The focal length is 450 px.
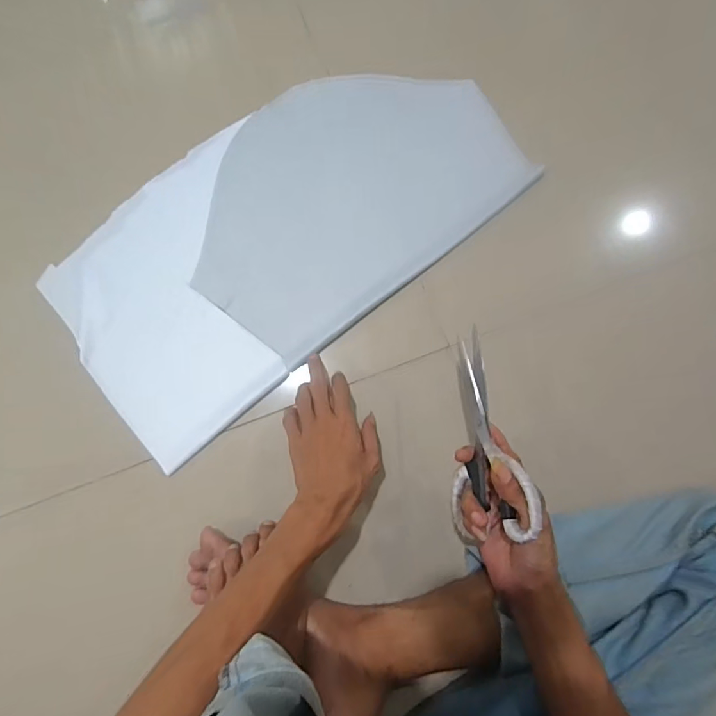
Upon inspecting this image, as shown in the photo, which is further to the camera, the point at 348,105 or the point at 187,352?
the point at 348,105

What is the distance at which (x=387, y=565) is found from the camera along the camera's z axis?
1.599 feet

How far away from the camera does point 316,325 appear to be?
0.555 metres

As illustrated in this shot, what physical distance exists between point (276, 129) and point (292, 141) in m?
0.029

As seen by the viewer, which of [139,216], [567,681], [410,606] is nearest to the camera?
[567,681]

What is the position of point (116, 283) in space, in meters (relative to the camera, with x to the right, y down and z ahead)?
(-0.294, -0.091, 0.550)

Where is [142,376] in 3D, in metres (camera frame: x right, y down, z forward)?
(-0.251, 0.022, 0.525)

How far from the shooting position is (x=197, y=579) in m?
0.469

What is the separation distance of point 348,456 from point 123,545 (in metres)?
0.274

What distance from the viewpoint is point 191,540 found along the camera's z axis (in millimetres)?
502

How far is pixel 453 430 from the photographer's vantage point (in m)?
0.509

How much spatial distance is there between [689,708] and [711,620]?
7.1 cm

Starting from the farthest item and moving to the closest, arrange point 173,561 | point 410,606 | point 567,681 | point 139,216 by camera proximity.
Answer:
point 139,216 > point 173,561 > point 410,606 > point 567,681

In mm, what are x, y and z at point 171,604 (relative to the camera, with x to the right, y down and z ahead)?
(-200, 265, 485)

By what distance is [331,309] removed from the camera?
1.843 feet

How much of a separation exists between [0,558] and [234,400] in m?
0.293

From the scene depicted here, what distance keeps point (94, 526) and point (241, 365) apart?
23.4 centimetres

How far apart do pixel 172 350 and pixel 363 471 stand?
0.271 meters

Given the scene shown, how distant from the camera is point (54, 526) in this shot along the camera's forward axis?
49.1cm

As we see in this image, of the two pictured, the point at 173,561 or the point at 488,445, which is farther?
the point at 173,561

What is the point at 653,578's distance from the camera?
0.402 metres

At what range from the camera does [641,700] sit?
0.378m

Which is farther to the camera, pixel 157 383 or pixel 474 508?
pixel 157 383
